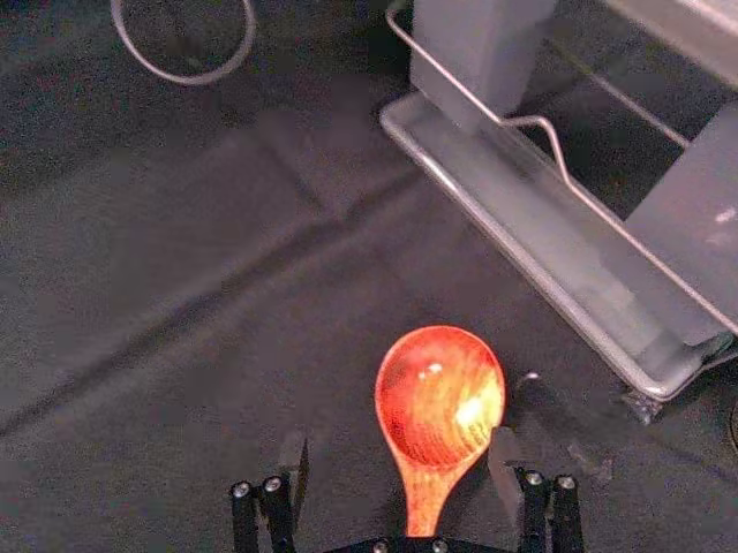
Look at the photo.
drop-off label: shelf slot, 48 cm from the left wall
Input: Depth to point <356, 248>, please.
Output: I'd estimate 11.0 inches.
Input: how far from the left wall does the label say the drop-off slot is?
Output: 48 cm
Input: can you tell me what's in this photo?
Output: a reddish-orange wooden spoon lies on a dark cloth between two gripper fingers, with a wire rack and tray at the upper right and part of a pale ring at the top left.
Input: Which is the closer of the two, point <457, 507> or point <168, 118>?
Output: Point <457, 507> is nearer the lens.
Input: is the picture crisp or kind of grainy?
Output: it's fairly grainy and soft, with a bit of glare in places.
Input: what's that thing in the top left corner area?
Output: it's a thin, pale ring or loop, partly cut off by the top edge.
